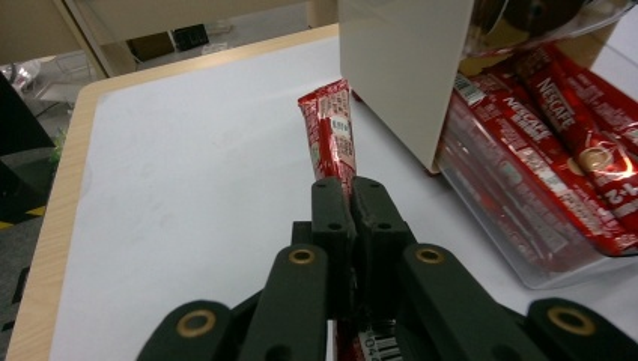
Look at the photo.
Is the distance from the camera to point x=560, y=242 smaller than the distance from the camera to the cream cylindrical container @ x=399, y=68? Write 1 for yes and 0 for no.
1

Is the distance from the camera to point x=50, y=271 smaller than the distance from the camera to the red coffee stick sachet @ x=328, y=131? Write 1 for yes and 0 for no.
0

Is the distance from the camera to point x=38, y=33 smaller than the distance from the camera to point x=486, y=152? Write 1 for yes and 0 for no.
0

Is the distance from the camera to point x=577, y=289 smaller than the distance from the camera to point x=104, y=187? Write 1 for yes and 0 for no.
1

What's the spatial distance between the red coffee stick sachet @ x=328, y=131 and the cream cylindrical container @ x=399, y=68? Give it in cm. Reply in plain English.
The vector from the red coffee stick sachet @ x=328, y=131 to the cream cylindrical container @ x=399, y=68 has a length of 11.8 cm.

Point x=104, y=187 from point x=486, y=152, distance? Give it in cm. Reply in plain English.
The 3D distance between point x=104, y=187 and point x=486, y=152 comes to 29.6 cm.

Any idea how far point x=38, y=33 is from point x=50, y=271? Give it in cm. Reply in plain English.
The segment joining point x=38, y=33 and point x=50, y=271 has a length of 171.4 cm.

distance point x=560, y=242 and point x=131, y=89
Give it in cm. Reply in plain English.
distance from point x=560, y=242 to point x=131, y=89 is roughly 44.2 cm

